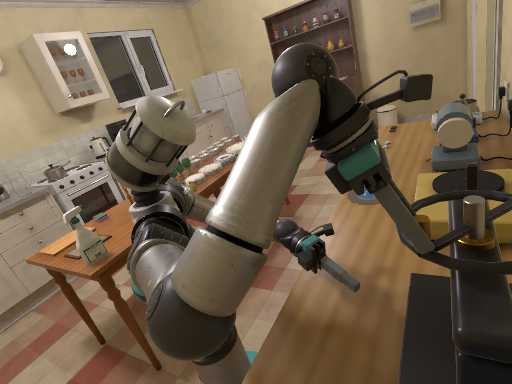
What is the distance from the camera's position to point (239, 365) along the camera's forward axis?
87.7cm

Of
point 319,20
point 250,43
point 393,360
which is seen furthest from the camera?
point 250,43

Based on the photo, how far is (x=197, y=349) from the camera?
26.6 centimetres

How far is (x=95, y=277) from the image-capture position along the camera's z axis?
129.6 centimetres

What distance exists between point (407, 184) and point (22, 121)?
357.8 cm

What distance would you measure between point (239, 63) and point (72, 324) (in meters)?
4.340

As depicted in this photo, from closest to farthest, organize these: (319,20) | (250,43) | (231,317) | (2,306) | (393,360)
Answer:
1. (231,317)
2. (393,360)
3. (2,306)
4. (319,20)
5. (250,43)

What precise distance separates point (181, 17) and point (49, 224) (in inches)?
155.01

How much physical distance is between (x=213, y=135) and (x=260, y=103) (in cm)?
113.5

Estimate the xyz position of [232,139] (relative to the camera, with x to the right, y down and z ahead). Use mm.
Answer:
(-224, -501, 2797)

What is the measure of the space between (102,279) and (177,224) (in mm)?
963

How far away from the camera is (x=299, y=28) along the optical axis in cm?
424.7

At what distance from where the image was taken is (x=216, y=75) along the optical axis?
463.5 centimetres

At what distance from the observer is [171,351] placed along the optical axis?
0.266 meters

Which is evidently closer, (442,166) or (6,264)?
(442,166)

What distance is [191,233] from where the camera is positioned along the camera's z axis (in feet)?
2.427

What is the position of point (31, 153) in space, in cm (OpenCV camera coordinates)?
(-233.6, -40.1, 305.3)

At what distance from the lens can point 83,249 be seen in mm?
1322

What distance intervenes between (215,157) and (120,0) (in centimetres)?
294.7

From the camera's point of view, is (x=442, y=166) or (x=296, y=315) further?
(x=442, y=166)

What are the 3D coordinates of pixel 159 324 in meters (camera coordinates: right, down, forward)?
(-0.087, 0.120, 0.265)

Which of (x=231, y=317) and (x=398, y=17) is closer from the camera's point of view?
(x=231, y=317)

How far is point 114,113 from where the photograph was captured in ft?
12.583
